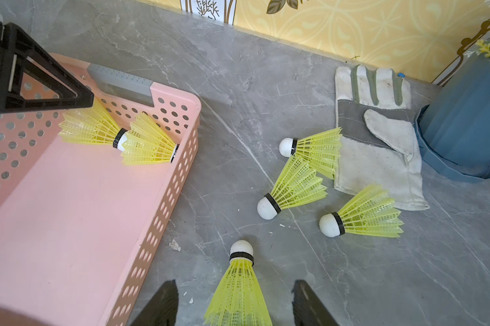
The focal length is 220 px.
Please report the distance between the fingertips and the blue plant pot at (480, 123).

374 millimetres

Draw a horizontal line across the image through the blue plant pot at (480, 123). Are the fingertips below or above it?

below

